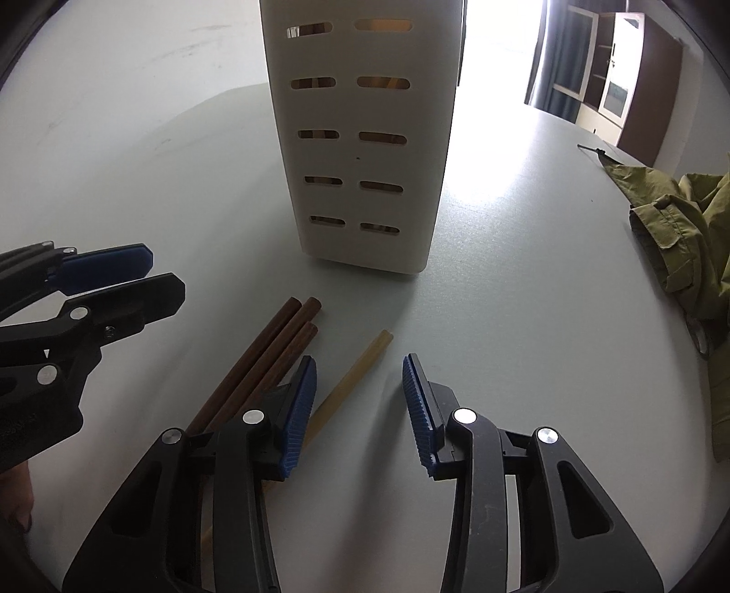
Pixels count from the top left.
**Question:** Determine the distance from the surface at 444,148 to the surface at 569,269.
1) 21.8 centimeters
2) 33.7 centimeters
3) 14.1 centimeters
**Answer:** 3

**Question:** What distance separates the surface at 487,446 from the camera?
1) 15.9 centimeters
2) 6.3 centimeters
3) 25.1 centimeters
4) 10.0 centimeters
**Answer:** 2

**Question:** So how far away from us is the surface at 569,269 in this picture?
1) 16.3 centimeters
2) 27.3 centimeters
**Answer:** 1

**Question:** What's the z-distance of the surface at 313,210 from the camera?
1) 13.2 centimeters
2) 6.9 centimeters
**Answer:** 1

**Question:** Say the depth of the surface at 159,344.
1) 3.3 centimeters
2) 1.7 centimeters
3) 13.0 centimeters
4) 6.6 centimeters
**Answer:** 3

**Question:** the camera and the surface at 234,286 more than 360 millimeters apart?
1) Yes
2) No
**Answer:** 2

